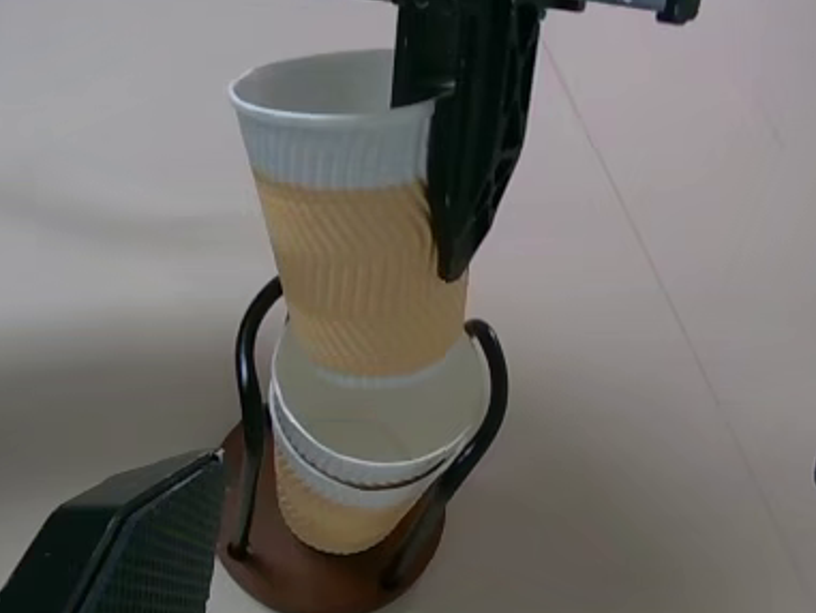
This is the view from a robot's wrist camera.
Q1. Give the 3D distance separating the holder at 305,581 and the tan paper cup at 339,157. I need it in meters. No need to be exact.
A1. 0.19m or so.

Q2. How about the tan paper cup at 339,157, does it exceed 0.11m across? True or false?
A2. False

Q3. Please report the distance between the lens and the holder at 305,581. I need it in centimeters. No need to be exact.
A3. 35cm or so.

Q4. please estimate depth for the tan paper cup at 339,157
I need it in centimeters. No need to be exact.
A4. 21cm.

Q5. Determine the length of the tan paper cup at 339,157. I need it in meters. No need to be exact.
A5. 0.10m, roughly.

